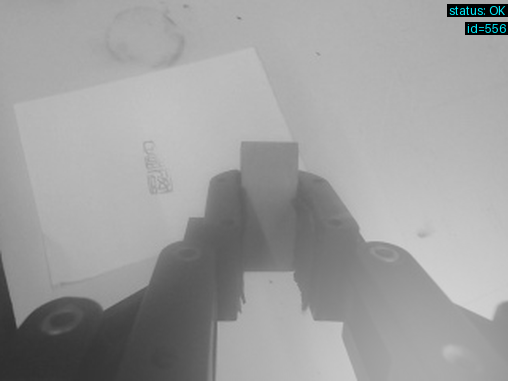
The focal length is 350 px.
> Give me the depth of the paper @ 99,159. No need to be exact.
I'd say 189mm.
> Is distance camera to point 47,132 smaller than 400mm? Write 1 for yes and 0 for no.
1
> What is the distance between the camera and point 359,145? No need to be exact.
The camera is 221mm from point 359,145.
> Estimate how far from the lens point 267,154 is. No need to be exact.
It's about 93mm away.
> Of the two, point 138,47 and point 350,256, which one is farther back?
The farther one is point 138,47.
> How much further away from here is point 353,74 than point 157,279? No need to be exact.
170mm, approximately.
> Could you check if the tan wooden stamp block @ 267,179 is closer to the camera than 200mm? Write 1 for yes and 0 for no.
1
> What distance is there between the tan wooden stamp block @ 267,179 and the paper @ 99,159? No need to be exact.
About 133mm apart.
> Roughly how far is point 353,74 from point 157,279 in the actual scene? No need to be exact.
Approximately 212mm.
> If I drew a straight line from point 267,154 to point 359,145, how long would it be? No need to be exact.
My estimate is 144mm.
